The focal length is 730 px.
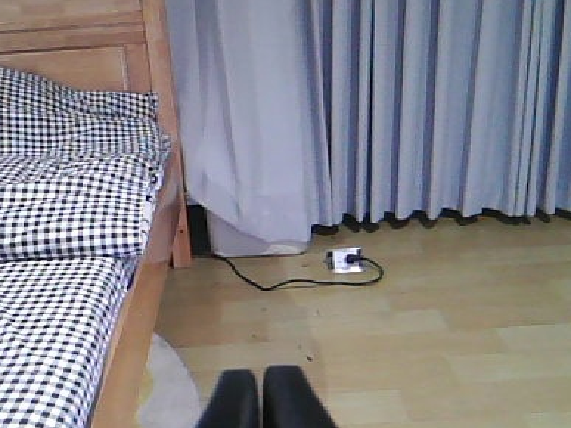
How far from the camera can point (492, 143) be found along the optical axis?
8.426 feet

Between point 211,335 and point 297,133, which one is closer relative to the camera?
point 211,335

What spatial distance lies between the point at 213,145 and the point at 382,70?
60.7 cm

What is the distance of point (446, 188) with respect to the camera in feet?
8.62

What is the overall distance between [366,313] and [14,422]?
4.360ft

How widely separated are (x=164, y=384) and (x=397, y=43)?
53.13 inches

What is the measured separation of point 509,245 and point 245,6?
115.7 centimetres

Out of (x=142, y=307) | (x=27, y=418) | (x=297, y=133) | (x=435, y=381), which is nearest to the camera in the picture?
(x=27, y=418)

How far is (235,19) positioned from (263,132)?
352mm

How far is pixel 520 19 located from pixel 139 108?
4.094 feet

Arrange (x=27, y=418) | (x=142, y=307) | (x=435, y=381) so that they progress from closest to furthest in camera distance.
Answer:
(x=27, y=418) → (x=142, y=307) → (x=435, y=381)

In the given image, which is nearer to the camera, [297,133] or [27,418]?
[27,418]

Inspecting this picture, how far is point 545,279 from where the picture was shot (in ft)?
7.32

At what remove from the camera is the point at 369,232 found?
8.591ft

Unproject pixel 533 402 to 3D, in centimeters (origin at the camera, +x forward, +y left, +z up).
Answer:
(168.0, -55.9, -42.6)

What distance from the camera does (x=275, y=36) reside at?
2.28 metres

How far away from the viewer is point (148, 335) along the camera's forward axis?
1.51 metres

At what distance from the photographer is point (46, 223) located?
1341 millimetres

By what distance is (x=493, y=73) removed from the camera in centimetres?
247.1

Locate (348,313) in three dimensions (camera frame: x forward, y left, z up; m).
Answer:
(2.089, -0.181, -0.284)

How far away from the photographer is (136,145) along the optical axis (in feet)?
6.32

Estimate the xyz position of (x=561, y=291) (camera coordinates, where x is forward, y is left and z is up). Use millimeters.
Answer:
(2165, -797, -226)

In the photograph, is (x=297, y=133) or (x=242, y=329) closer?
(x=242, y=329)
